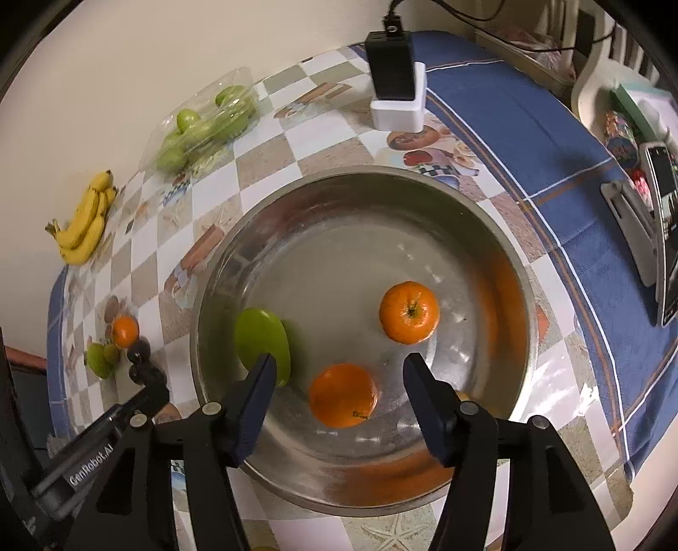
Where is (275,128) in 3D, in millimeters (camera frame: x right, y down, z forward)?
(-74, -195, 260)

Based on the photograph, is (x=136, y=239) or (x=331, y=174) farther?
(x=136, y=239)

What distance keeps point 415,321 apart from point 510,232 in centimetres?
10.9

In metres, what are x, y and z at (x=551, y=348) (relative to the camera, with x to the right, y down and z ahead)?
(0.149, 0.040, 0.133)

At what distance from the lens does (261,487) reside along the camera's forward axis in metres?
0.160

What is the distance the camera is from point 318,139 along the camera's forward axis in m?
0.236

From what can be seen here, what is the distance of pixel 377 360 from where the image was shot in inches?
6.59

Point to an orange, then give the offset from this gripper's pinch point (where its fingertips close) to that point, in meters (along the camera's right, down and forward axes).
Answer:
(342,395), offset (0.002, 0.021, 0.007)

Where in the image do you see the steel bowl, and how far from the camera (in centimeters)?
[263, 221], 18.9 centimeters

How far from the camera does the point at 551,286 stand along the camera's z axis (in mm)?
143

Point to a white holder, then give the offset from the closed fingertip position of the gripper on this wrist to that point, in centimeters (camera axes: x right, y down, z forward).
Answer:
(398, 116), offset (5.5, -19.8, 6.7)

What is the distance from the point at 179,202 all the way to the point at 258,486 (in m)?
0.322

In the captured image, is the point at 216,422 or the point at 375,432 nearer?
the point at 216,422

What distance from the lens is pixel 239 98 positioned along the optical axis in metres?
0.223

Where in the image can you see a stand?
[636,229]

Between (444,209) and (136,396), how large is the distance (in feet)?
0.769

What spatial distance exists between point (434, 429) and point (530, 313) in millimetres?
96

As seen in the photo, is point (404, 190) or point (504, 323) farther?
point (404, 190)

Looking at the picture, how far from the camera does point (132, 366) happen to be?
0.202 metres

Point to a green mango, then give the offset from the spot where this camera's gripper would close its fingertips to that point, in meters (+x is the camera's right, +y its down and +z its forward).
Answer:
(262,346), offset (-0.049, -0.002, 0.030)

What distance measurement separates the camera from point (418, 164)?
7.75 inches

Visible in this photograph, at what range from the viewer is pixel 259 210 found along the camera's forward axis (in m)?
0.185
